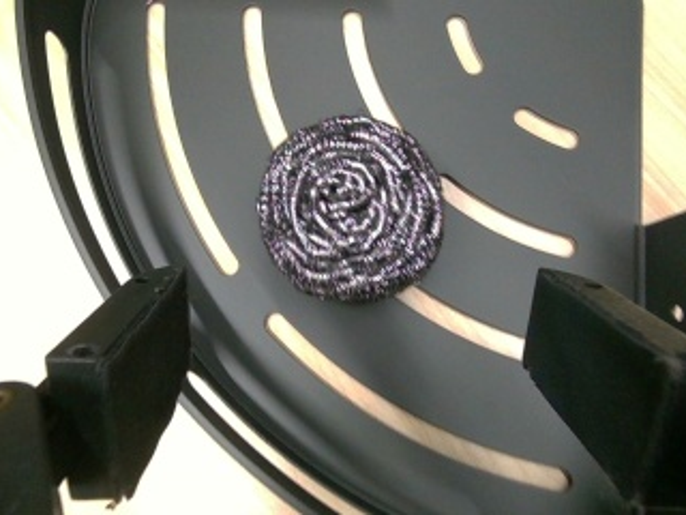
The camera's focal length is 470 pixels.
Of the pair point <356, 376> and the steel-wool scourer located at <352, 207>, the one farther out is point <356, 376>.
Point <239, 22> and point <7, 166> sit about 0.11 m from each other.
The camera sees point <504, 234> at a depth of 0.18 m.
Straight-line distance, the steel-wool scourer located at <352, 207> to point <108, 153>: 0.11 m.
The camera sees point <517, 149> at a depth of 0.18 m.
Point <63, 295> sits 0.17 m from the camera.
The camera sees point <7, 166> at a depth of 0.18 m.
